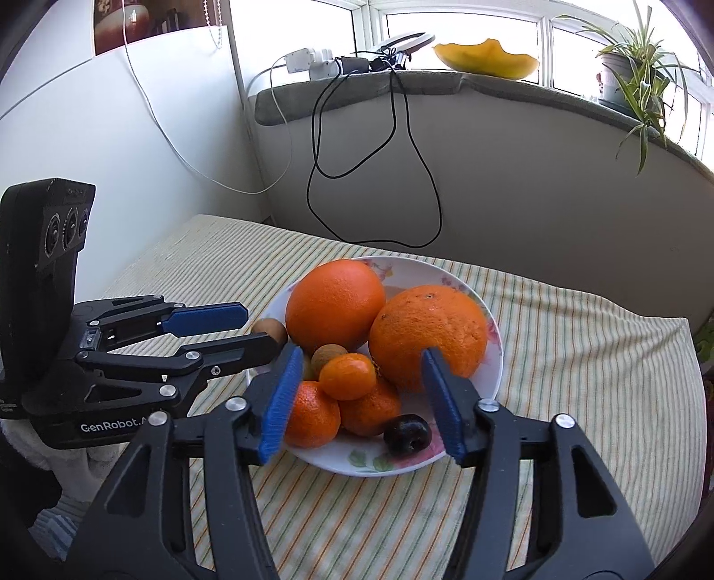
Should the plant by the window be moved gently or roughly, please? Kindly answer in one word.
Gently
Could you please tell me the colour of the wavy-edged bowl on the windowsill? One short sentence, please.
The bowl is yellow.
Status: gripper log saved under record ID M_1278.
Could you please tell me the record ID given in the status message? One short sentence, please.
The record ID is M_1278.
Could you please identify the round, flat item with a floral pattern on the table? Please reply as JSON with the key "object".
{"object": "plate"}
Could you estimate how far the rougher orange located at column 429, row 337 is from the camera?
about 5.3 inches
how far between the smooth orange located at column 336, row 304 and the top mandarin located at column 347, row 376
about 2.0 inches
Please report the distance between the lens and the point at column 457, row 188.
about 16.6 inches
